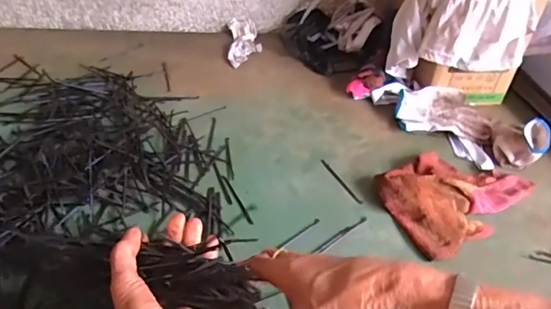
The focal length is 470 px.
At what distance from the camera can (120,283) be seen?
371 mm

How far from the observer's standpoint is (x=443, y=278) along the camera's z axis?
331 millimetres

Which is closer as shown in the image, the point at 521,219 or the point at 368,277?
the point at 368,277

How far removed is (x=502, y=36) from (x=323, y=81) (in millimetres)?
332

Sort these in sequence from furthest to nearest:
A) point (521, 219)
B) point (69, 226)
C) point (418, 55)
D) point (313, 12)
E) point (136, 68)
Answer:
1. point (313, 12)
2. point (136, 68)
3. point (418, 55)
4. point (521, 219)
5. point (69, 226)

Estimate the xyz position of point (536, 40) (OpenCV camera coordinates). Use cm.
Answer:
(48.9, -21.5, 88.1)

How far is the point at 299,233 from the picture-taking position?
0.654 meters

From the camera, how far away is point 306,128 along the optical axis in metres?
0.837

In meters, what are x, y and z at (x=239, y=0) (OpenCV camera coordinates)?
(-0.084, -0.356, 1.084)

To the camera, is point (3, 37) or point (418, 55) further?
point (3, 37)

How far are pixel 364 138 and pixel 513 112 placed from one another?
1.109 ft

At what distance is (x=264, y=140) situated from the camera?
806 millimetres

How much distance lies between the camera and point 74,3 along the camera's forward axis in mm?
1041

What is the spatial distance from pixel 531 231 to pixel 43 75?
0.886 m

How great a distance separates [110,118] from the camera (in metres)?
0.816

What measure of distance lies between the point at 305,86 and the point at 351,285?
0.641 m

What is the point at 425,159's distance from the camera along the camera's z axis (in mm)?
772

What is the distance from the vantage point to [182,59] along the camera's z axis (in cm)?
99.8

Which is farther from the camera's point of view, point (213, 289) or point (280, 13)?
point (280, 13)

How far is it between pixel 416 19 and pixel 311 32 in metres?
0.291

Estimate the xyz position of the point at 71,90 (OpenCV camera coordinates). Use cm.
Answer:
(-37.3, -11.7, 85.8)

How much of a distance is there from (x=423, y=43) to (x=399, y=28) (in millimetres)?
60

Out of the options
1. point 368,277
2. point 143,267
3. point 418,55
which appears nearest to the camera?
point 368,277
